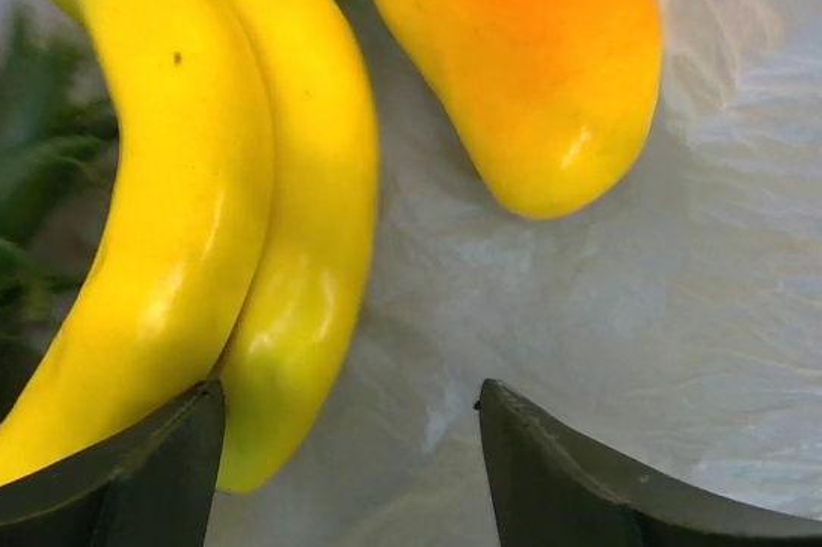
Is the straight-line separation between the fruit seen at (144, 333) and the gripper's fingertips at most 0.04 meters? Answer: No.
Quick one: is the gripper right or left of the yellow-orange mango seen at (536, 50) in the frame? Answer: left
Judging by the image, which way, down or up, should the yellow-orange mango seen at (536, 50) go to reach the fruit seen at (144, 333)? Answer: down
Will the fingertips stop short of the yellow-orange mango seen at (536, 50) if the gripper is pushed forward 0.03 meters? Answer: Yes.
